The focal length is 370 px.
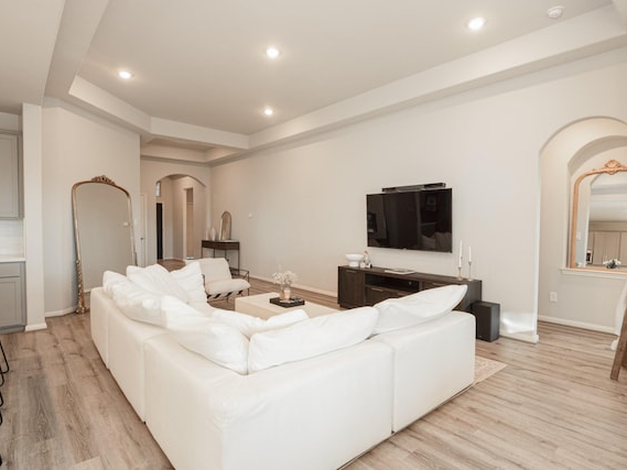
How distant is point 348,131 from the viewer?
232 inches

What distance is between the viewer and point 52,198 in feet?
16.2

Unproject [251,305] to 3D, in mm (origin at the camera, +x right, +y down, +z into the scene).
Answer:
(-689, 790, 4118)

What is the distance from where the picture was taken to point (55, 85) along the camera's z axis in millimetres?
4298

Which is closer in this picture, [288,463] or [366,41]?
[288,463]

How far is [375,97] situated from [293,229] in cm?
300

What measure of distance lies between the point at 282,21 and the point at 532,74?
2666mm

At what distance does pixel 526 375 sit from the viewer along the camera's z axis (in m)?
3.08

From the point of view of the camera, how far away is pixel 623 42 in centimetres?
320

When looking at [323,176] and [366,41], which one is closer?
[366,41]

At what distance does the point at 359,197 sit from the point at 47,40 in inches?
163

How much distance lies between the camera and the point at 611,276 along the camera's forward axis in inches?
170

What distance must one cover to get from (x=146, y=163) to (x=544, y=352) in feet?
28.7

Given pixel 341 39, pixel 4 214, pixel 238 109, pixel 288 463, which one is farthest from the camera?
pixel 238 109

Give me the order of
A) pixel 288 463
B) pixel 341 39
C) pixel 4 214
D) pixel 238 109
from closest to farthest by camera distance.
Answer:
pixel 288 463 < pixel 341 39 < pixel 4 214 < pixel 238 109

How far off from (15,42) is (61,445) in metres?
2.88

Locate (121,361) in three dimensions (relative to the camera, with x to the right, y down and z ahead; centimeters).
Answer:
(-133, 88, 256)

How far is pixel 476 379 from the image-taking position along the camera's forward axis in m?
2.98

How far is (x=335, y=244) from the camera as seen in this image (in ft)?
20.5

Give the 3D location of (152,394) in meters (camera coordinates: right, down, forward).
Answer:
(-0.88, 0.87, 2.02)

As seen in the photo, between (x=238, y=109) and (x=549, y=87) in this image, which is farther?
(x=238, y=109)

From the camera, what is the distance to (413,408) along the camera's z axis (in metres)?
2.24

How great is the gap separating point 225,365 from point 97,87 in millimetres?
4974
